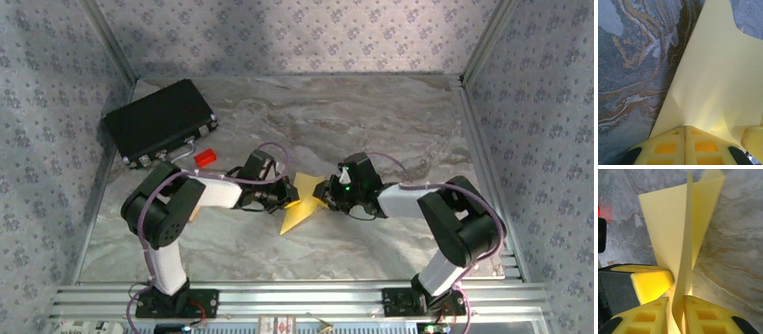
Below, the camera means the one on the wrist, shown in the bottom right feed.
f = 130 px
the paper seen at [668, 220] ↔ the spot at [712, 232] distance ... 4 cm.
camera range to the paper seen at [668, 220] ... 12 cm.
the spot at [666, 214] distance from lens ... 12 cm.
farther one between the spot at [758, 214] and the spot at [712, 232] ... The spot at [712, 232].
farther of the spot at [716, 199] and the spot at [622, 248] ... The spot at [622, 248].
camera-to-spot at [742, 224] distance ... 7 cm.
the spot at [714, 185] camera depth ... 8 cm.
